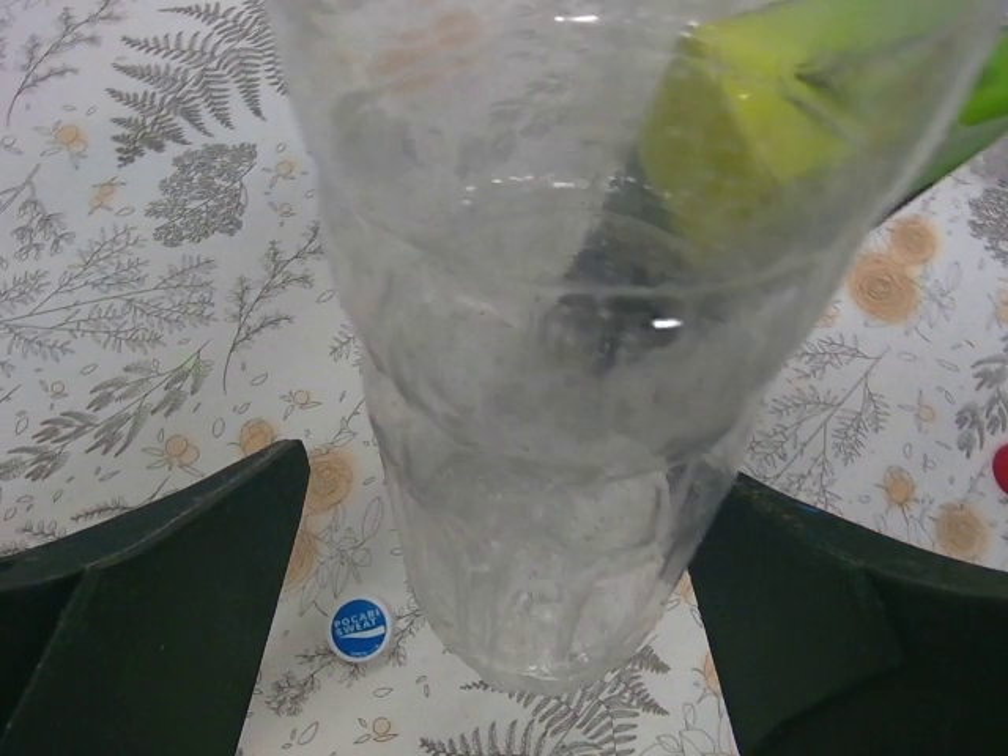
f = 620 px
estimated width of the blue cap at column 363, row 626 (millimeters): 28
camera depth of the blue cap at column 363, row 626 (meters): 0.273
